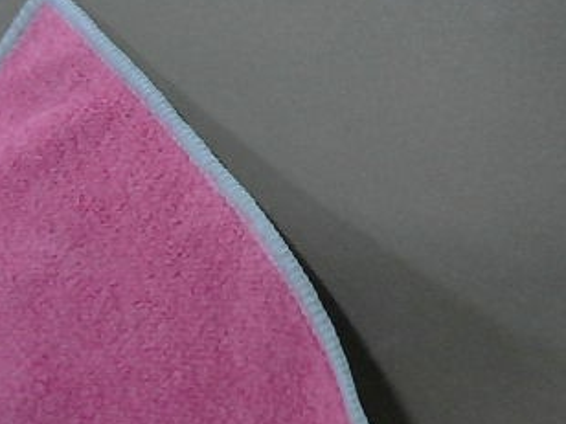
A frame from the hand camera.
please estimate depth for the spot at pixel x=414, y=118
[millimeters]
216 millimeters.
What is the depth value of the spot at pixel x=10, y=349 (millimeters)?
275 millimeters.
Can you tell how far the spot at pixel x=451, y=177 is from the camera (millimeters)?
209 millimeters.
How far away from the viewer does the spot at pixel x=386, y=371 sit (millimeters)?
213 millimeters.
So how far away from us is the spot at pixel x=237, y=76 in this picture (millimeters)?
245 millimeters.
What's the camera's distance to the spot at pixel x=260, y=112 (millimeters)?
240 millimeters.
